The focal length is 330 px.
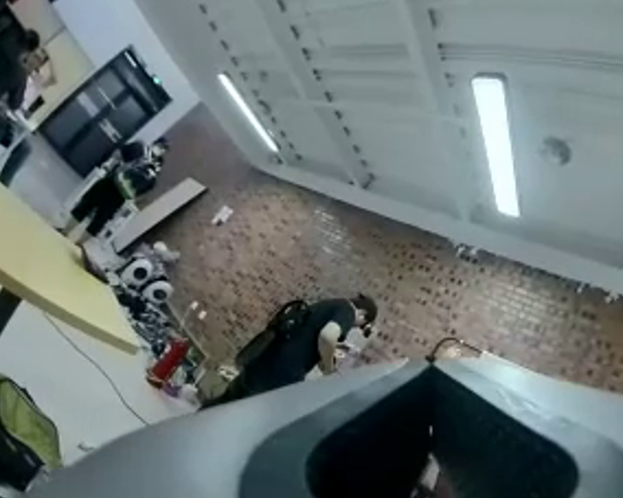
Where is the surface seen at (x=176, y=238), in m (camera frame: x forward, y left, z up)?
(5.319, 2.078, 0.135)

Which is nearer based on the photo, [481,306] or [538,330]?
[538,330]

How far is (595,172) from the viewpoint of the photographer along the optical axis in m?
1.640

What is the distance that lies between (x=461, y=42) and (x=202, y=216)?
4.543m

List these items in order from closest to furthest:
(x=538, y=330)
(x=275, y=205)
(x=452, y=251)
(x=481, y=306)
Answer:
(x=538, y=330)
(x=481, y=306)
(x=452, y=251)
(x=275, y=205)

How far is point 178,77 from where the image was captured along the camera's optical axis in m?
8.441

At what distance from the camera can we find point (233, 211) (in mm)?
4990

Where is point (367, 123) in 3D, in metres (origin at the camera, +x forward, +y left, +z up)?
(3.119, -0.508, 1.230)

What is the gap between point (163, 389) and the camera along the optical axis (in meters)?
2.557

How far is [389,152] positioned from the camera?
324.7cm

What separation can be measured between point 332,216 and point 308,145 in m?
1.150

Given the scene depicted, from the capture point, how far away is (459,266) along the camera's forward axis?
2.745 metres

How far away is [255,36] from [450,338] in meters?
3.449

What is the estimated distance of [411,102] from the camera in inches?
94.90

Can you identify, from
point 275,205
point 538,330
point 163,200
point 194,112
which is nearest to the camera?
point 538,330

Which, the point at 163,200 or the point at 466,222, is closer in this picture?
the point at 466,222

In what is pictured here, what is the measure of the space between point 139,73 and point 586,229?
32.397ft

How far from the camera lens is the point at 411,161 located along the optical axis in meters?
3.119

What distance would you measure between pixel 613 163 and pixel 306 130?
3.431 meters

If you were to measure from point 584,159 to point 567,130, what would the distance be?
26.2cm

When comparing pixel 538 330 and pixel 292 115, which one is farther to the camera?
pixel 292 115

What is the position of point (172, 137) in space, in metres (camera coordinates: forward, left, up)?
(8.242, 3.569, 2.640)

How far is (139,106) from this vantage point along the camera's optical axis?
8.277 metres
